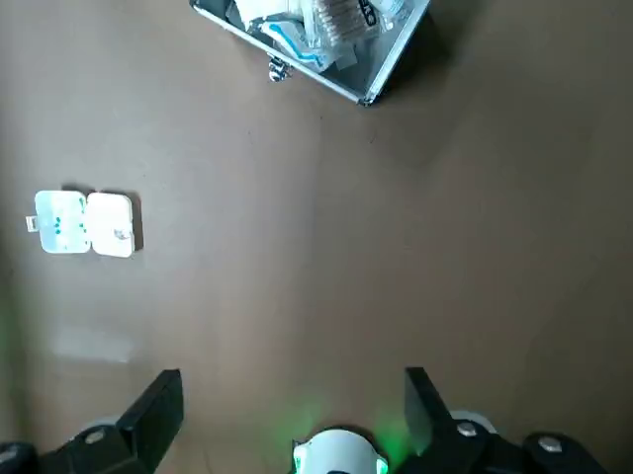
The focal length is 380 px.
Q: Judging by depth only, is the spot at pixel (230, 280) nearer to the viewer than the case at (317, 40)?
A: no
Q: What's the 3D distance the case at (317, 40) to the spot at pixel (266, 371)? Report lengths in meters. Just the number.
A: 0.569
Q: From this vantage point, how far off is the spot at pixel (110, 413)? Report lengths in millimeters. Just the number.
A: 807
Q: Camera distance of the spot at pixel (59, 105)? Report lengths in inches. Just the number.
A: 24.4
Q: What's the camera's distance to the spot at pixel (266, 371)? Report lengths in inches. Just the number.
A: 28.6
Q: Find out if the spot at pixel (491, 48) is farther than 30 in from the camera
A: no
